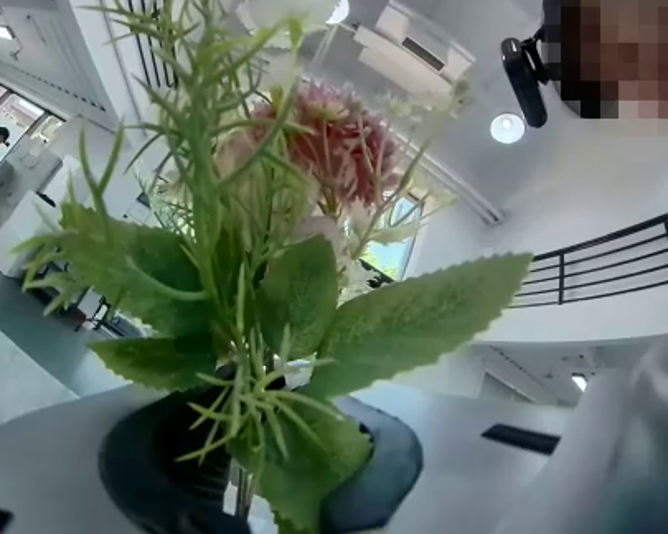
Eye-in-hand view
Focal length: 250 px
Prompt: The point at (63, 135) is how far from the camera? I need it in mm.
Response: The point at (63, 135) sits about 1995 millimetres away.

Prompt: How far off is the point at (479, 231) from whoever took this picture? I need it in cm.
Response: The camera is 519.9 centimetres from the point at (479, 231).

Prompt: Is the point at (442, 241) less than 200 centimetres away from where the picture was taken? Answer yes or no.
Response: No.

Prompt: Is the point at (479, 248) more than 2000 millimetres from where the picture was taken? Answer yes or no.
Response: Yes.

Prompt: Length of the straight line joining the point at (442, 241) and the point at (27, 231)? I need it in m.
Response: Around 6.337 metres, point to point.

